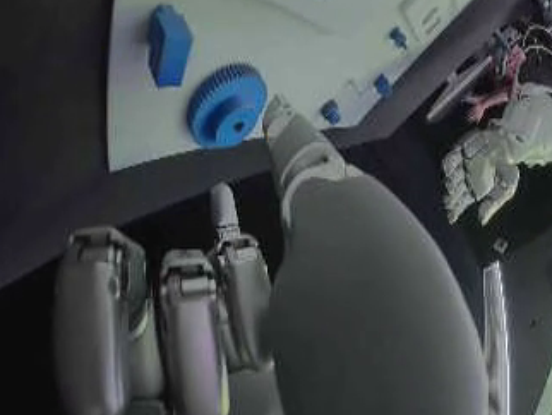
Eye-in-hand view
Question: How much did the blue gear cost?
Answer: The photo doesn't show what the blue gear cost, so I can't tell.

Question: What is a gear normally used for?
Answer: Transmitting rotation between machine parts

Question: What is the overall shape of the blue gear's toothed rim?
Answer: The toothed rim of the blue gear is round.

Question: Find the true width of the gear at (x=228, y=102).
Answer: 5.9 cm.

